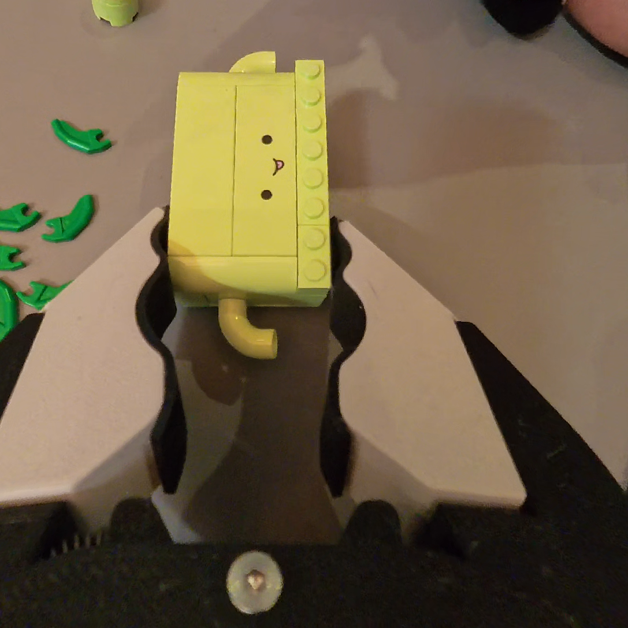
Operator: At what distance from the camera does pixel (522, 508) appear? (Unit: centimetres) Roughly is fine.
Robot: About 7 centimetres from the camera.
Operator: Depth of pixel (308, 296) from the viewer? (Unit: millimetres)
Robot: Looks like 125 millimetres.
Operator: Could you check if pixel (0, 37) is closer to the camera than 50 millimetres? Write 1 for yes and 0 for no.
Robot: 0
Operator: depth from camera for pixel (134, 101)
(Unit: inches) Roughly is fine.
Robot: Roughly 6 inches from the viewpoint.
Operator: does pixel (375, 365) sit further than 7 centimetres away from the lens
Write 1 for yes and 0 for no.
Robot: 1
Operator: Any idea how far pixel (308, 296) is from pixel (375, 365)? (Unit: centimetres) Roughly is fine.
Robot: Just about 4 centimetres.
